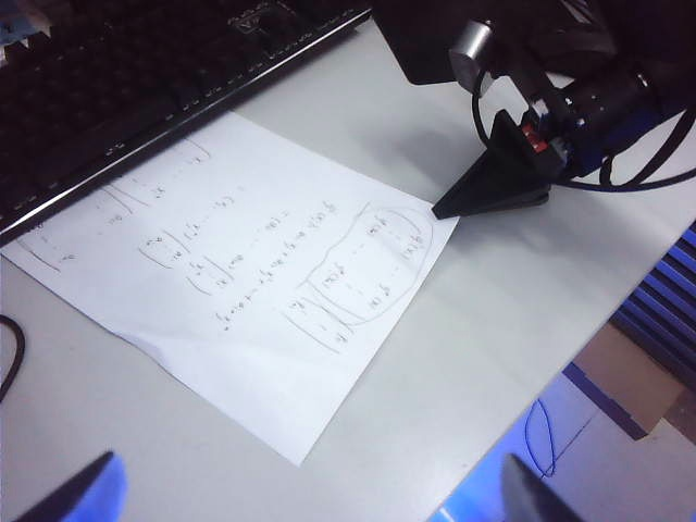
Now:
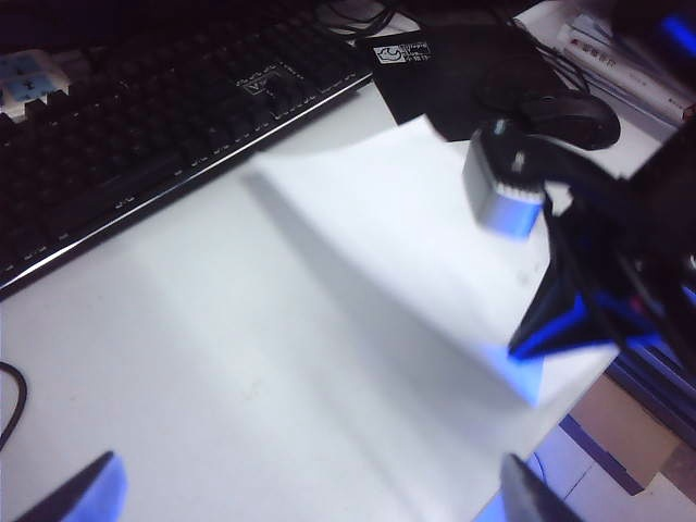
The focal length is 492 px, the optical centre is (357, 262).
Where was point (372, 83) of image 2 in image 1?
[371, 20]
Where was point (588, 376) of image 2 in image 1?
[598, 318]
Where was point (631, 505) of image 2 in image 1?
[635, 450]
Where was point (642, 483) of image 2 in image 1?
[645, 428]
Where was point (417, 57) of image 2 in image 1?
out of view
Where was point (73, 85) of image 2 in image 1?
[55, 26]
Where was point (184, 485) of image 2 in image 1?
[189, 431]
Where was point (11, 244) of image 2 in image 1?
out of view
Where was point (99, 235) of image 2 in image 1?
[90, 184]
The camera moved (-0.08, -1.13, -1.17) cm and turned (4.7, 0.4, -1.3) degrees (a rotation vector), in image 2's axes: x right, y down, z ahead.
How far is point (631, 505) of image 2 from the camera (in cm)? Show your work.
In image 1: (635, 450)
Lens distortion: small
Corrected for the turn = (635, 450) rotated by (-4.7, -0.4, 1.3) degrees = (636, 504)
Shift in x = 636 - 631 = 5 px, too small to triangulate
Estimated depth ≈ 117.2 cm
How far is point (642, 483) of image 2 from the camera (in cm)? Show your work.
In image 1: (645, 428)
Lens distortion: small
Corrected for the turn = (645, 428) rotated by (-4.7, -0.4, 1.3) degrees = (645, 480)
Shift in x = 645 - 642 = 3 px, too small to triangulate
Estimated depth ≈ 114.9 cm
